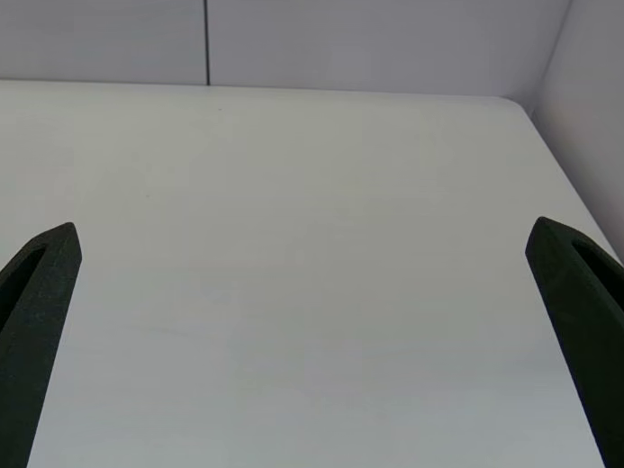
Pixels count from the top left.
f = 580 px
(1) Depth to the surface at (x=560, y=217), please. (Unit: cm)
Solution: 52.7 centimetres
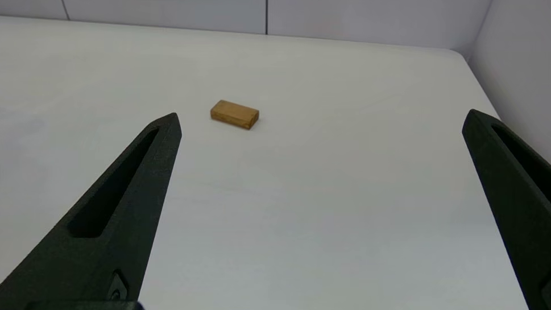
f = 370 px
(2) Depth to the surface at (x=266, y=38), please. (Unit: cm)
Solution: 67.3 centimetres
